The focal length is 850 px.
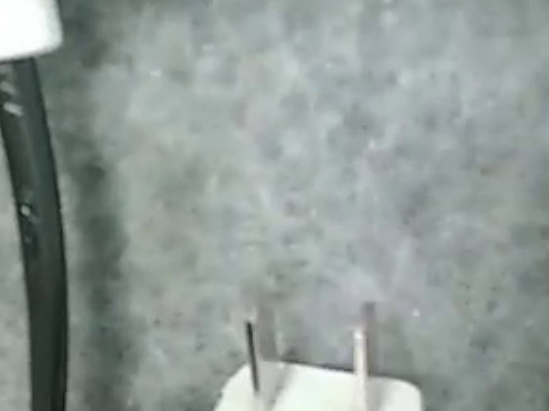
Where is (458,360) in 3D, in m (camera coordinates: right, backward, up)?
(0.024, -0.112, -0.020)

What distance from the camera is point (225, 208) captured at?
10.3 centimetres

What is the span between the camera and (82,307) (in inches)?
4.20

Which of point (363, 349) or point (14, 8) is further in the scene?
point (363, 349)

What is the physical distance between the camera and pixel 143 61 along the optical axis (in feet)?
0.319

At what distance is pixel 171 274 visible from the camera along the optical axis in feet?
0.347

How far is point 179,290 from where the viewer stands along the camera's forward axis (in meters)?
0.106

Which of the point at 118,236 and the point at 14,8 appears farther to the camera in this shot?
the point at 118,236

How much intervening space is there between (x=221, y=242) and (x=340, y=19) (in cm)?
2.9

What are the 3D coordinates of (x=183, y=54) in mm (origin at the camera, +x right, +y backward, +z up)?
(-10, -97, 17)

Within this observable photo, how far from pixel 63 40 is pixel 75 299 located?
3.1cm

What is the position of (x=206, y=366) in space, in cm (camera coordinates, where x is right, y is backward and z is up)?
(-0.9, -11.0, -2.1)

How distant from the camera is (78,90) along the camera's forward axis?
0.098 metres

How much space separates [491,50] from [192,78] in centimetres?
3.4

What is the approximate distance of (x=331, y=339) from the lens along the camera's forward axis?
110 millimetres

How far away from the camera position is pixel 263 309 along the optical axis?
4.21 inches

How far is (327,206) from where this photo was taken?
10.4 centimetres

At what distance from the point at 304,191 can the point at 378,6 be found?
0.022 m

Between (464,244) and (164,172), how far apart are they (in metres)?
0.038

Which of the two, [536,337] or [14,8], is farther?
[536,337]

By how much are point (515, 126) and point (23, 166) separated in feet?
0.182
